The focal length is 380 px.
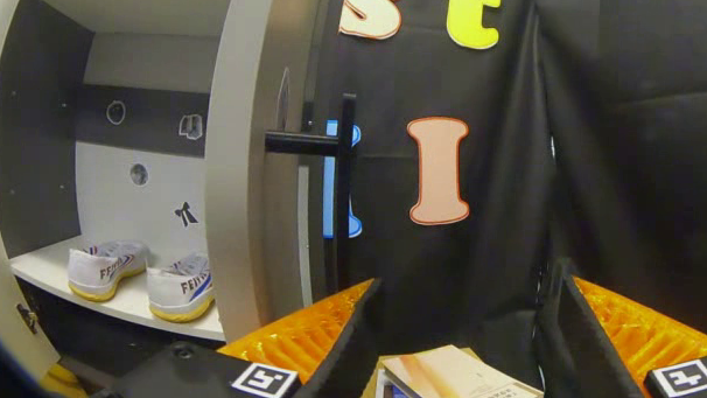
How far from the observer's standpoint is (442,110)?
0.954 meters

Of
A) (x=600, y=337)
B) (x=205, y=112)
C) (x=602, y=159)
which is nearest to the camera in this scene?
(x=600, y=337)

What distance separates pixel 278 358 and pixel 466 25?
1.090 meters

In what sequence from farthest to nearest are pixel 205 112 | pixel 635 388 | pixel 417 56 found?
pixel 417 56
pixel 205 112
pixel 635 388

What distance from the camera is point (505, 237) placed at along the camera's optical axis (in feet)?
3.264

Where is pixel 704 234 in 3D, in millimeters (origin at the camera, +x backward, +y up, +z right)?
(-454, -117, 611)

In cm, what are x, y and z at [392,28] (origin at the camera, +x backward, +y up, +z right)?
(-90.9, 51.8, 8.5)

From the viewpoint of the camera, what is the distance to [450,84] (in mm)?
947

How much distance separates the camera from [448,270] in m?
1.013

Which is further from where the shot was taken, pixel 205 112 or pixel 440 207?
pixel 440 207

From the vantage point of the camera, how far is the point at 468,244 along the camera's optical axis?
1011 millimetres

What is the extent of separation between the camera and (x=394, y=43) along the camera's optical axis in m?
0.919

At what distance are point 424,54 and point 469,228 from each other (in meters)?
0.566

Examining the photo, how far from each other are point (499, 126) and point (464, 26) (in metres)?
0.356

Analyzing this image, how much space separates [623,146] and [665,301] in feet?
1.375

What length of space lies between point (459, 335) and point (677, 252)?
0.694 m

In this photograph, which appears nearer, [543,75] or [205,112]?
[205,112]

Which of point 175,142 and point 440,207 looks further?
point 440,207

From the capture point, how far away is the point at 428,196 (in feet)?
3.208

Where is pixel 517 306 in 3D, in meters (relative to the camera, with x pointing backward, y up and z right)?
(-1.001, -0.386, 0.456)

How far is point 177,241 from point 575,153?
0.949 meters

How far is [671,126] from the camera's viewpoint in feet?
1.651

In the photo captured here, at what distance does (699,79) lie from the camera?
419mm
